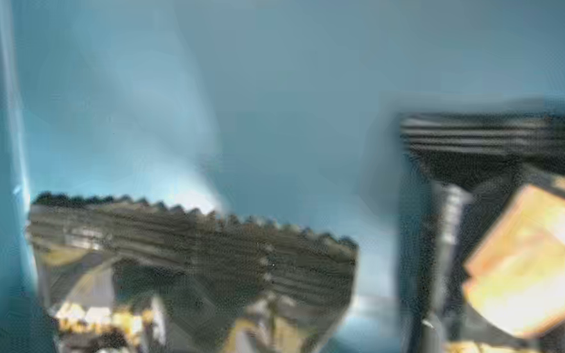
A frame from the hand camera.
What's the distance to the surface at (354, 180) from the camera position?
=> 13.8 cm
How long would a straight line from the surface at (354, 180) to the surface at (8, 2) be?
=> 12.1 cm
The surface at (106, 17) — depth?
=> 12.4 cm
Now find how far the surface at (77, 56) is from the surface at (106, 17).
=> 1.6 cm
